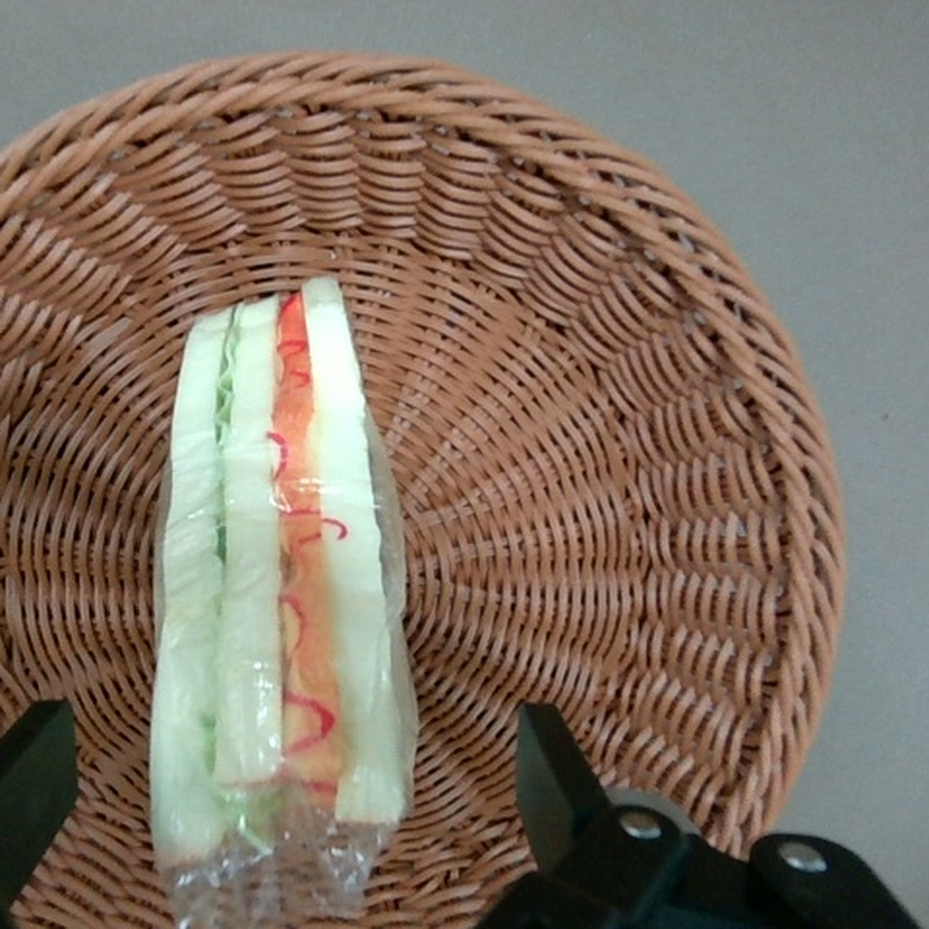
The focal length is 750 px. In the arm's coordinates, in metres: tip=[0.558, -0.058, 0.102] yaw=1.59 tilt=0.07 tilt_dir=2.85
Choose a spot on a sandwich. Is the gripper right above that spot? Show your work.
Sandwich: at (277, 600)
Going straight down, the gripper lands at: (301, 714)
Error right in the image ≈ -0.004 m
Error up in the image ≈ 0.027 m
Image right, in the arm's axes = (cos(yaw), sin(yaw)) = (cos(1.59), sin(1.59)) = (-0.019, 1.000)
Image up, in the arm's axes = (-sin(yaw), cos(yaw)) = (-1.000, -0.019)
Move = error right · image right + error up · image up = -0.004 · (-0.019, 1.000) + 0.027 · (-1.000, -0.019) = (-0.027, -0.005) m
Goal = tip + move = (0.558, -0.058) + (-0.027, -0.005) = (0.531, -0.063) m
Distance to move = √((-0.027)² + (-0.005)²) = 0.027 m
Lined up (within 0.02 m)? 0.027 ≥ 0.02, so no
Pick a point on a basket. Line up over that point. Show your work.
Basket: at (604, 388)
Going straight down, the gripper lands at: (301, 714)
Error right in the image ≈ 0.095 m
Error up in the image ≈ 0.071 m
Image right, in the arm's axes = (cos(yaw), sin(yaw)) = (cos(1.59), sin(1.59)) = (-0.019, 1.000)
Image up, in the arm's axes = (-sin(yaw), cos(yaw)) = (-1.000, -0.019)
Move = error right · image right + error up · image up = 0.095 · (-0.019, 1.000) + 0.071 · (-1.000, -0.019) = (-0.073, 0.094) m
Goal = tip + move = (0.558, -0.058) + (-0.073, 0.094) = (0.485, 0.036) m
Distance to move = √((-0.073)² + 0.094²) = 0.119 m
Lined up before the move (within 0.02 m)? 0.119 ≥ 0.02, so no
